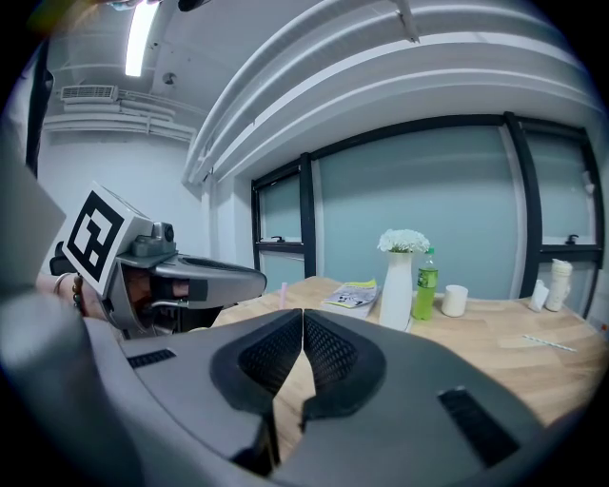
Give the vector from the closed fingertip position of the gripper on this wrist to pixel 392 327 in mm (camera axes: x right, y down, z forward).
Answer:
(260, 201, 240)

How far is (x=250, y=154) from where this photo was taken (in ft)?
4.450

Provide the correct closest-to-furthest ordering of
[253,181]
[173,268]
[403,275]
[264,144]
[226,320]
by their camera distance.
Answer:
[173,268]
[403,275]
[226,320]
[264,144]
[253,181]

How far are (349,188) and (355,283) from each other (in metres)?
0.738

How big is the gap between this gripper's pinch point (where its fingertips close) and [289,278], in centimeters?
151.3

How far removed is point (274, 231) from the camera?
1.687 metres

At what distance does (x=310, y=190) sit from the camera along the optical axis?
1.233 metres

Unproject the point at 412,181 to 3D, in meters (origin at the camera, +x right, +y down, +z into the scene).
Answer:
(0.695, -0.393, 0.774)

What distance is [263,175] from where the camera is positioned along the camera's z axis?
1647 millimetres

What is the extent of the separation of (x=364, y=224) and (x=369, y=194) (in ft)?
0.743

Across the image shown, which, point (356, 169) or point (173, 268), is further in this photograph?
point (356, 169)

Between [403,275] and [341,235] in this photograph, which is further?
[341,235]

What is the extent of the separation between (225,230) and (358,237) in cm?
168.5

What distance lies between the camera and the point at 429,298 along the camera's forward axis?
351mm

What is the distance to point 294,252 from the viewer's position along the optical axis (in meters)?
1.465

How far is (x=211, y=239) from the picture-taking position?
195.3 cm

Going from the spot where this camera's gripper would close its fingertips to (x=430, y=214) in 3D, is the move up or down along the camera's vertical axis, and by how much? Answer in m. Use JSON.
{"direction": "up", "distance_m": 0.221}

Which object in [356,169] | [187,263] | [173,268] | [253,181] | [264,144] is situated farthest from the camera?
[253,181]

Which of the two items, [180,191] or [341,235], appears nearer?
[341,235]

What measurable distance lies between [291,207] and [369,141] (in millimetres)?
943

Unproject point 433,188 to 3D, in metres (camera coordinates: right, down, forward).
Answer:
(0.797, -0.329, 0.696)

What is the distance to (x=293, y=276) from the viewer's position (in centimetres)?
152.2

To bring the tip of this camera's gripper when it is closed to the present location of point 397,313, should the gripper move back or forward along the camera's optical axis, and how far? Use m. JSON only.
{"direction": "forward", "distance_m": 0.239}

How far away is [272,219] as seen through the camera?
1.689 metres

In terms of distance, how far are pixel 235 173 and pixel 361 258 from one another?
1.684 m

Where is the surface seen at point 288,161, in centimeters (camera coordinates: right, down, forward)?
(-17.5, -81.3, 134.3)

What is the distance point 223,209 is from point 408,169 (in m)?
2.135
